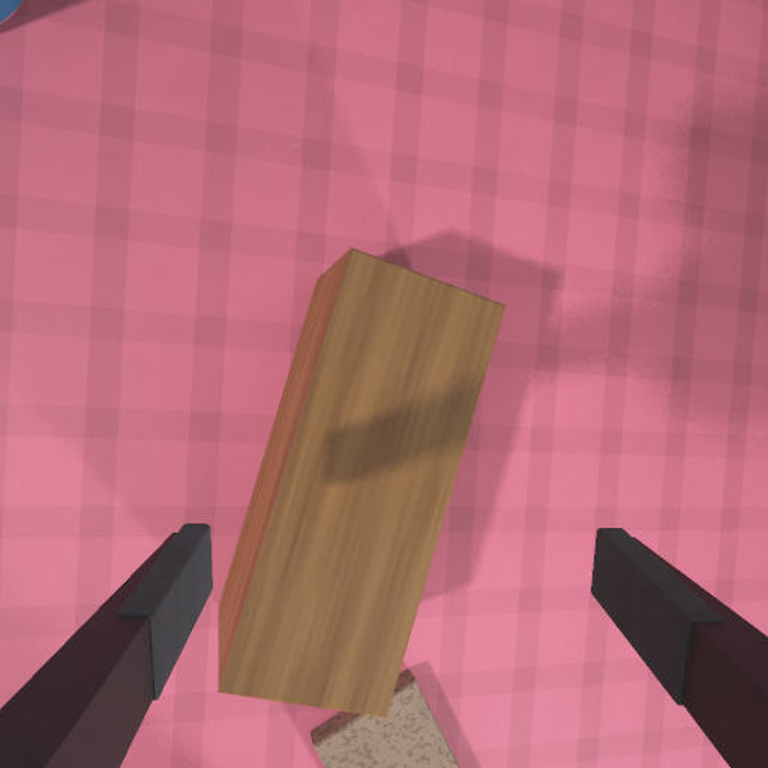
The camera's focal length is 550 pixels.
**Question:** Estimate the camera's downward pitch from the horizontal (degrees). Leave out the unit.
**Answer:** 73

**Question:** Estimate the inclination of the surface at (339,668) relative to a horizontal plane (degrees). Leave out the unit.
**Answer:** 0

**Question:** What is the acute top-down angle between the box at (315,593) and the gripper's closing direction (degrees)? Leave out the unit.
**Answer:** 74

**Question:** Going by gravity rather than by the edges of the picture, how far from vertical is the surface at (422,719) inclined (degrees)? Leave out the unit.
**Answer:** 90

